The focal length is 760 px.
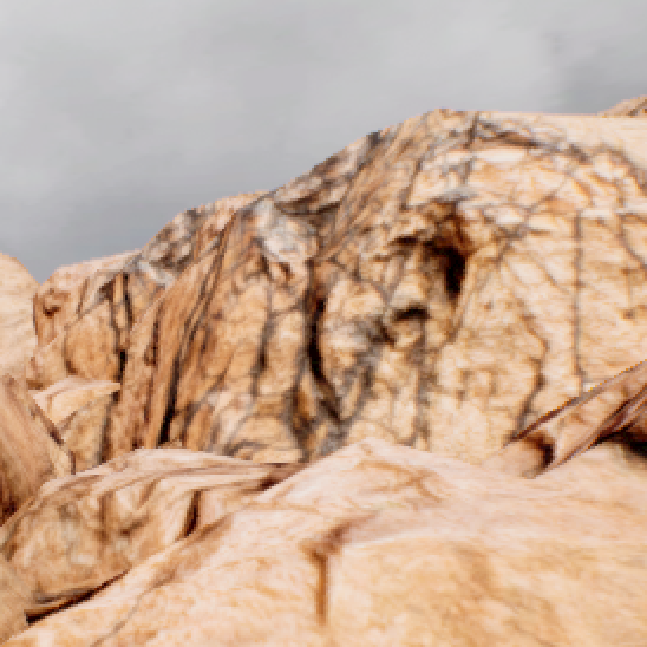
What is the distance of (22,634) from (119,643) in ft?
4.74

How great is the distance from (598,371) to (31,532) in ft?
43.7

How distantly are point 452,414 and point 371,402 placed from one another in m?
2.01

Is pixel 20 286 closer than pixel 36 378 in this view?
No

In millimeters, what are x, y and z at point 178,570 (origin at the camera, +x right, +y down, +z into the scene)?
(-1586, 2721, 7918)

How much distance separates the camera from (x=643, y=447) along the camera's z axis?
8539 mm

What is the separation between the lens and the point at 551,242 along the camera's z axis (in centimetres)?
1995

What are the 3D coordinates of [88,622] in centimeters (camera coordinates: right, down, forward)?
(-244, 314, 731)

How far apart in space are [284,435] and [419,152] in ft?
29.3

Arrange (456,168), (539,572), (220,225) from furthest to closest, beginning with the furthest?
(220,225)
(456,168)
(539,572)

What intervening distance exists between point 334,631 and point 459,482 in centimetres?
265

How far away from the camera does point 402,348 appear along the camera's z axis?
20.3m

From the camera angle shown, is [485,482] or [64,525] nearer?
[485,482]

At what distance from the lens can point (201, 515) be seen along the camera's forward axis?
8.96 meters

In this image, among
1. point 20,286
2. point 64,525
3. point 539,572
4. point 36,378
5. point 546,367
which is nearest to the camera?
point 539,572

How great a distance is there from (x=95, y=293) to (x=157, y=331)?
495 inches

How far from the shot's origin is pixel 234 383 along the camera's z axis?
21503mm

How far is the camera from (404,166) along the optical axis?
23.0 m

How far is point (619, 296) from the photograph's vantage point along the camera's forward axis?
19.2 m

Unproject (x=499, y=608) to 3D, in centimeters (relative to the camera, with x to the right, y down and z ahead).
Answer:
(151, 256, 695)

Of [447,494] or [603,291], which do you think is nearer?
[447,494]

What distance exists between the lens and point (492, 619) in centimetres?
687

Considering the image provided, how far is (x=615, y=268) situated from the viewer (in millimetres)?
19346
